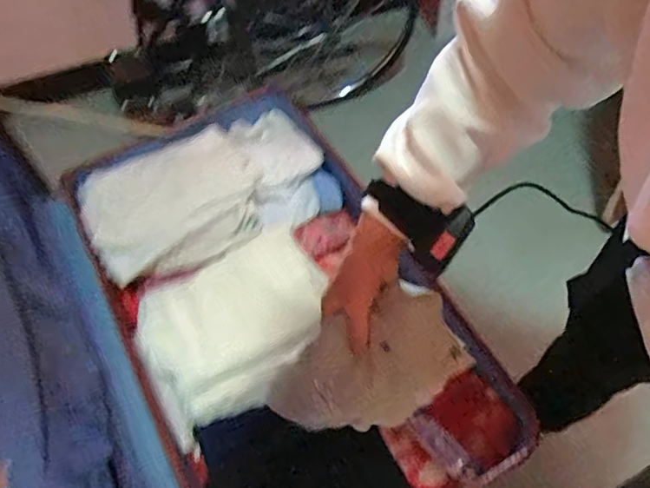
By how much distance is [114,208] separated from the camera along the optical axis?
32.64 inches

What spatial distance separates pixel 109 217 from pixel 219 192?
18.3 centimetres

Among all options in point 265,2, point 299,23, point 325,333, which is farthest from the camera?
point 299,23

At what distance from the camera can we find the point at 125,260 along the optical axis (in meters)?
0.81

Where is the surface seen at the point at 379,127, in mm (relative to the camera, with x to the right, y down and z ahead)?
(205, -436, 1887)

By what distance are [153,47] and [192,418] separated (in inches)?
45.90

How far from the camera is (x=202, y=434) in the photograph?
29.26 inches

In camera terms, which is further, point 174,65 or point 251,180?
point 174,65

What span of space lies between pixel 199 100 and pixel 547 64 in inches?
54.68

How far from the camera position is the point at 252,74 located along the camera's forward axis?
1.52 metres

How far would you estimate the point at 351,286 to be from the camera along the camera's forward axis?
49.8cm

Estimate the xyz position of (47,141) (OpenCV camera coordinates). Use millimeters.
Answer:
(-432, -160, 785)

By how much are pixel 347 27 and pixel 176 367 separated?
133.2 cm

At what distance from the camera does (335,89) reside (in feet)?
5.85

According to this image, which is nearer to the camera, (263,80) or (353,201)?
(353,201)

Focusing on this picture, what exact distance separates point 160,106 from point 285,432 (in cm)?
128.5

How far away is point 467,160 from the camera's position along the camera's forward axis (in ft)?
1.45

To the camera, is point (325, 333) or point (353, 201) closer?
point (325, 333)

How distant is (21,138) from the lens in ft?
2.49

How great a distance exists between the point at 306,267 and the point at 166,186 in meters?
0.27

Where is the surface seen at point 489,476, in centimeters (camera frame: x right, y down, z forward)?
(19.5, 27.6, 60.1)

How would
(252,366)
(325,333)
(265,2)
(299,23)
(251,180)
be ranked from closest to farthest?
(325,333)
(252,366)
(251,180)
(265,2)
(299,23)

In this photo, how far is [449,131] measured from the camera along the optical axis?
432 millimetres
